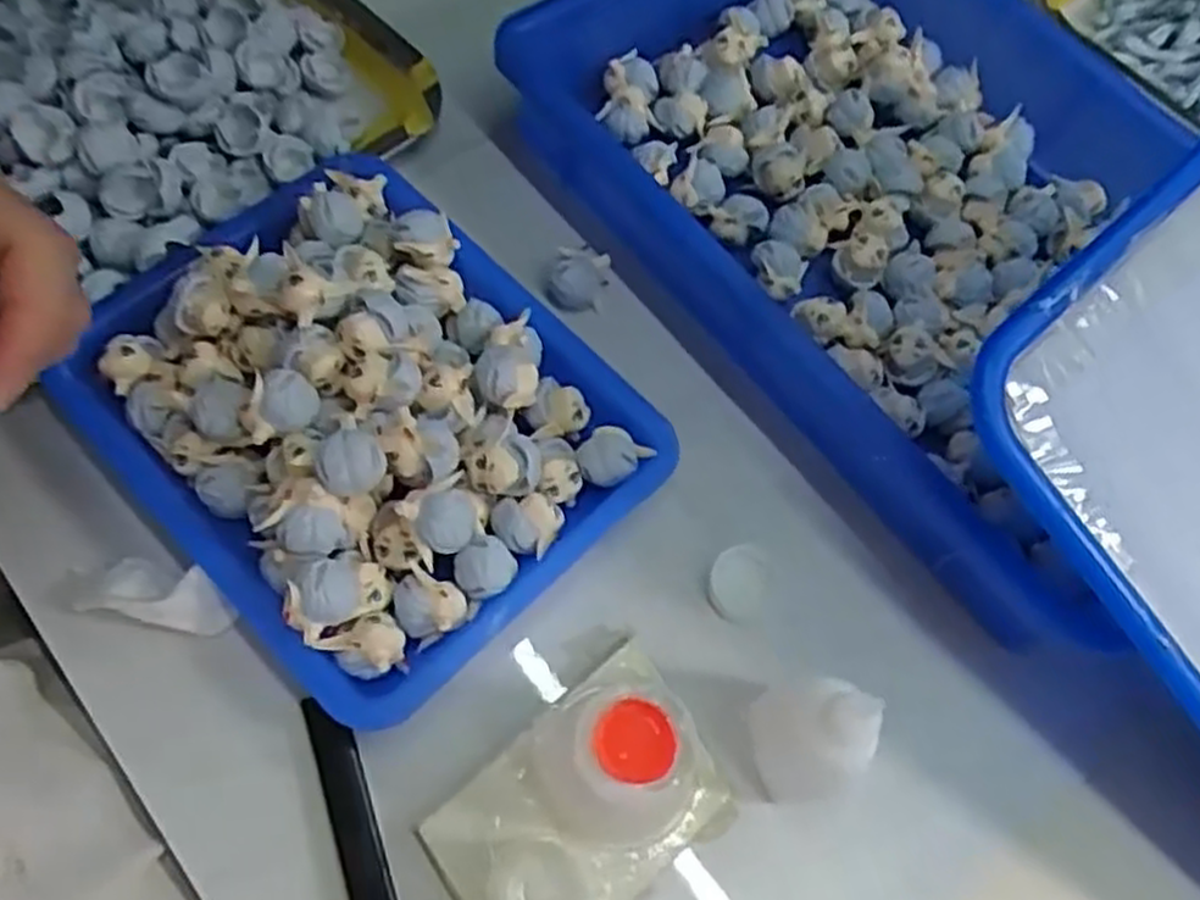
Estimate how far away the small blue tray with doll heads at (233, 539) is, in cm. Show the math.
Opposite edges: (167, 255), (509, 624)
Actual size: about 19.8 cm
Size in the image = sqrt((509 - 167)^2 + (624 - 255)^2) = 503 px
Focal length: about 920 px
Depth = focal length * actual size / size in the image = 920 * 19.8 / 503 = 36.2 cm
